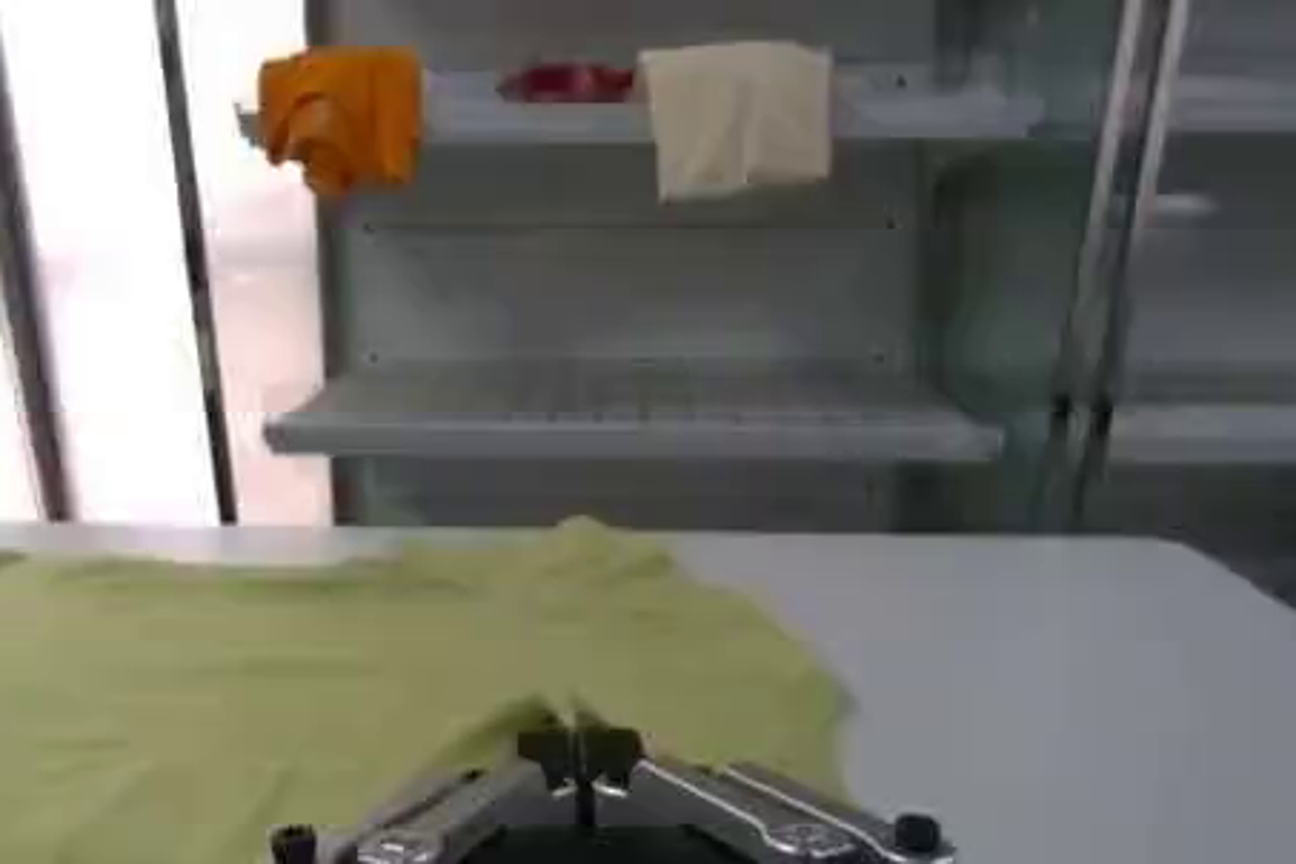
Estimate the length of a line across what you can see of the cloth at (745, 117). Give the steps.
True size ≈ 19.0 cm
Opposite edges: (654, 127), (827, 109)
Apparent size = √((827 - 654)² + (127 - 109)²) = 174 px
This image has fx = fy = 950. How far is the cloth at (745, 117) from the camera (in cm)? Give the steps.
Depth = focal length × true size / apparent size = 950 × 19.0 / 174 = 103.7 cm
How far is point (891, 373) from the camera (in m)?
1.424
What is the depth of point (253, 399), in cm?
179.8
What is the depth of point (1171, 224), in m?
1.351
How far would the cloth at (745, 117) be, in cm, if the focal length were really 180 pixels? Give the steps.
Depth = focal length × true size / apparent size = 180 × 19.0 / 174 = 19.7 cm
